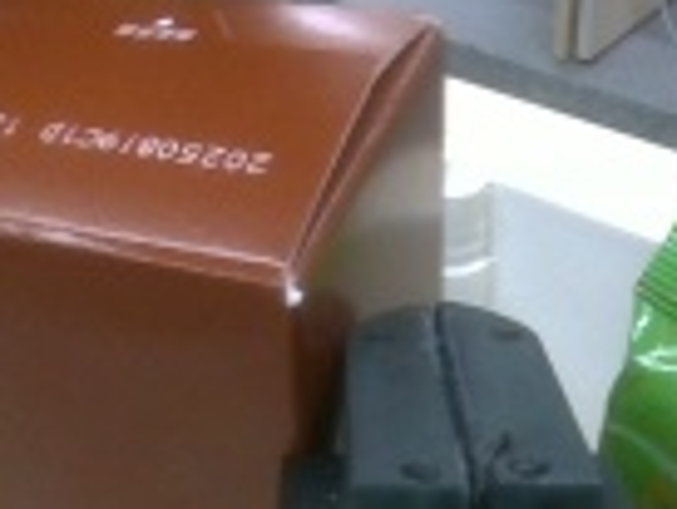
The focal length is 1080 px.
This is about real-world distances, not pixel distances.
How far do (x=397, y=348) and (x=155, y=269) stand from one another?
0.079 ft

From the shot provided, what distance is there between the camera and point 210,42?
10.9 centimetres

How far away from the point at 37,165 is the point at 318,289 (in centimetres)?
3.0

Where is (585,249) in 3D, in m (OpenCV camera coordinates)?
(0.062, -0.001, 0.268)

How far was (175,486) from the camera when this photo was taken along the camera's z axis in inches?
3.88

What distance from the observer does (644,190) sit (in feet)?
1.343

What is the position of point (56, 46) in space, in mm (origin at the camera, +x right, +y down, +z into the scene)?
(-28, -21, 109)

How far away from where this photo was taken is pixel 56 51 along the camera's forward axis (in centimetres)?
10.8

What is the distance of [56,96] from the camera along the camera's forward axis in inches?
3.96

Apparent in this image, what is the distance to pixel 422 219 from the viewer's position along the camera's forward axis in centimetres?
11.9

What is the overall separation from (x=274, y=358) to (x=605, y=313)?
19.8 cm

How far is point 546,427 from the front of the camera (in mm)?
84

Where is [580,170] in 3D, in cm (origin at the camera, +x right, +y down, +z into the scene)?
(9.5, -3.2, 42.2)

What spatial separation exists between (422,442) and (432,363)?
0.049 feet

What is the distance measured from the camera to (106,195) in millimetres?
90

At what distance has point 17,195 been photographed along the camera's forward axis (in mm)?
100

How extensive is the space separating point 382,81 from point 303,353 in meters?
0.029

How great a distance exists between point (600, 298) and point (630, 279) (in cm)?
1.1
